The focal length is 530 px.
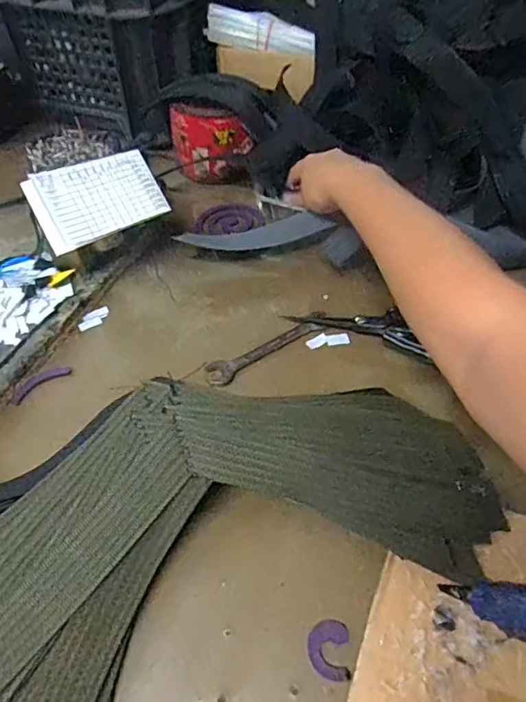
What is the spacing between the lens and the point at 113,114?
2.210 feet

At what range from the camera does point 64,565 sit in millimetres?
299

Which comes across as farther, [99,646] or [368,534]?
[368,534]

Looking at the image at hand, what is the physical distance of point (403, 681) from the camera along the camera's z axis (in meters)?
0.293

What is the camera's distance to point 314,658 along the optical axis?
1.001ft

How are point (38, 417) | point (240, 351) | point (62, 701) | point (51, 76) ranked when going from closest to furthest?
1. point (62, 701)
2. point (38, 417)
3. point (240, 351)
4. point (51, 76)

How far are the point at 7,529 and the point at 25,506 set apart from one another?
1.5 centimetres

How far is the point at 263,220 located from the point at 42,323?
263mm

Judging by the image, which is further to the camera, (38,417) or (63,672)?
(38,417)

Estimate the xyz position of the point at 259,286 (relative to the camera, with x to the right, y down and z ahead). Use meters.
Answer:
(-0.004, -0.063, 0.514)

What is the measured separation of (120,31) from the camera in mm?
589

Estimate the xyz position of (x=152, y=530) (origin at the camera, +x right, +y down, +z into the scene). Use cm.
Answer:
(-6.6, 10.8, 31.7)

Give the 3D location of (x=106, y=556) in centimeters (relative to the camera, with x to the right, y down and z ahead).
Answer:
(-9.1, 12.0, 30.6)

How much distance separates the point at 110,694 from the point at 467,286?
0.300m

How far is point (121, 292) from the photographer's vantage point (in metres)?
0.507

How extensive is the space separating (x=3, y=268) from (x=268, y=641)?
1.296ft

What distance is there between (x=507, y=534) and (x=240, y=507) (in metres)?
0.178

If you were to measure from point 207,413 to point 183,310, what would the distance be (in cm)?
18.0

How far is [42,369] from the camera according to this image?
439mm

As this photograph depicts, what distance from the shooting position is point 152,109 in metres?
0.645

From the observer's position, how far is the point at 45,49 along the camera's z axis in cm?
64.3

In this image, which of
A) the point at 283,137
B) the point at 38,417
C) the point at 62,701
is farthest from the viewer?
the point at 283,137

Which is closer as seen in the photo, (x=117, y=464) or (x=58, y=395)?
(x=117, y=464)
